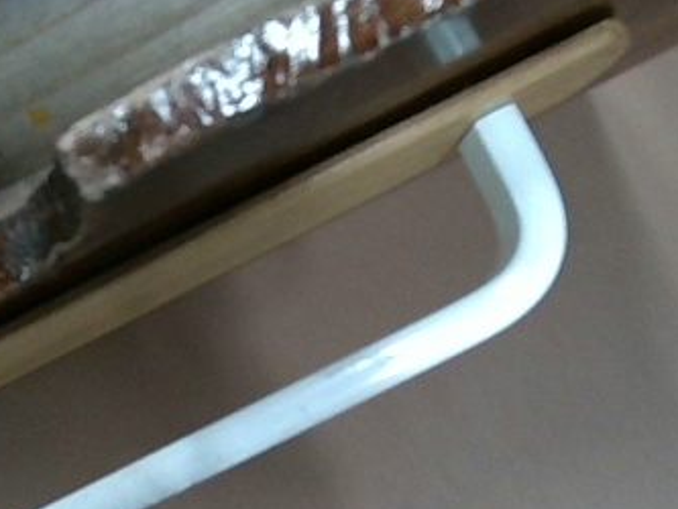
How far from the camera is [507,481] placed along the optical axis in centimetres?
26.8

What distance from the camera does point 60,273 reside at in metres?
0.108

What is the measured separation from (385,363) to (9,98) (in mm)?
117

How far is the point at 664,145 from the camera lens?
295 mm

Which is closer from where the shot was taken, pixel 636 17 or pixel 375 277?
pixel 636 17

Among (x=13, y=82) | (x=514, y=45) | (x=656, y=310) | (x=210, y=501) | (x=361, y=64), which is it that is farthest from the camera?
(x=656, y=310)

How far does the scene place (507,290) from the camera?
0.407 ft

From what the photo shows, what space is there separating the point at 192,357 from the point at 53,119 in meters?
0.114

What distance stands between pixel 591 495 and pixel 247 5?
192 millimetres

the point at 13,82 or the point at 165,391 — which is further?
the point at 165,391

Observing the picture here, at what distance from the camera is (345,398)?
0.120 meters

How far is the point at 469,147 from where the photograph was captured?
138 millimetres

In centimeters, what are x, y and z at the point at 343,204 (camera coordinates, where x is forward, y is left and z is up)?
(14.8, 0.0, 0.9)

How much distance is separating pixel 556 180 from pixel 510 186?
17.0 centimetres

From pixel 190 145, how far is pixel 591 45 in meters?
0.070

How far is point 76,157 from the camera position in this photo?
8.8 cm

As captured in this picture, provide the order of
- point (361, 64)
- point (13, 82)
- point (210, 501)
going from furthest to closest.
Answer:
point (210, 501) → point (13, 82) → point (361, 64)

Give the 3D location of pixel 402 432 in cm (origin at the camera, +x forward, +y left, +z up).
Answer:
(27.0, -2.1, -6.1)

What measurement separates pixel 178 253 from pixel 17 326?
2.8cm

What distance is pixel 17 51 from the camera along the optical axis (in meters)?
0.183

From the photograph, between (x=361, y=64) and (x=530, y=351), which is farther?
(x=530, y=351)

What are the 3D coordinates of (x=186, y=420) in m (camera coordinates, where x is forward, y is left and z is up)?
(0.267, 0.053, -0.058)

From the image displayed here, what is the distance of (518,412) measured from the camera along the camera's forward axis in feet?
0.897
